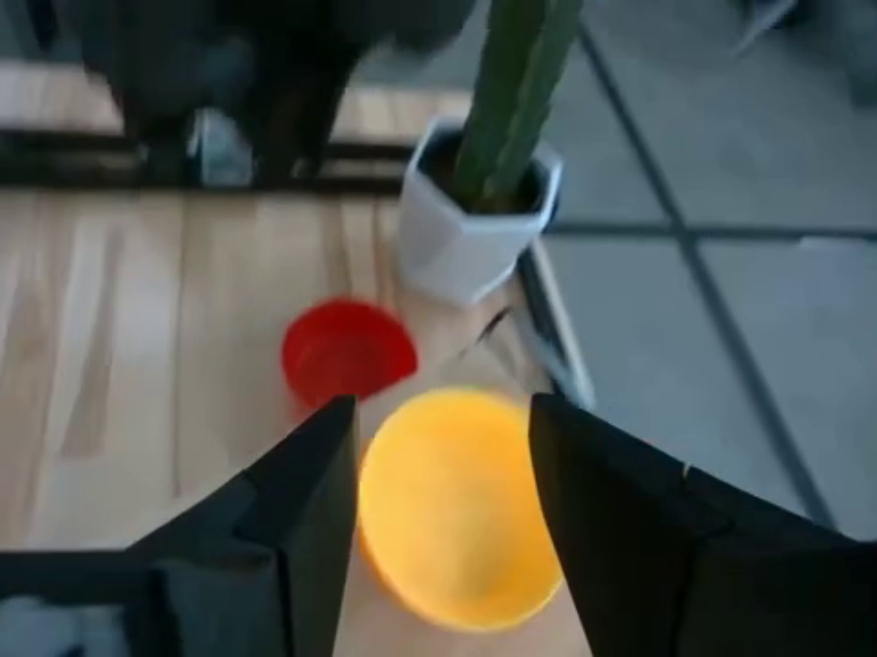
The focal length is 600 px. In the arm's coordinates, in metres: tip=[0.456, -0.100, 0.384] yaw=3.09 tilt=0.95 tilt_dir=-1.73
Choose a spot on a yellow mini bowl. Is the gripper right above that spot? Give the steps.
Yellow mini bowl: at (459, 548)
Where the gripper would land: (334, 643)
Offset right in the picture: about 0.056 m
Offset up in the picture: about 0.033 m
Picture right, in the arm's axes = (cos(yaw), sin(yaw)) = (cos(3.09), sin(3.09)) = (-0.999, 0.052)
Picture up, in the arm's axes = (-sin(yaw), cos(yaw)) = (-0.052, -0.999)
Move = offset right * picture right + offset up * picture up = 0.056 * (-0.999, 0.052) + 0.033 * (-0.052, -0.999) = (-0.058, -0.030) m
Target = tip + move = (0.456, -0.100) + (-0.058, -0.030) = (0.398, -0.130) m
Distance to move = sqrt((-0.058)^2 + (-0.030)^2) = 0.065 m
Lined up (within 0.02 m)? 0.065 >= 0.02, so no
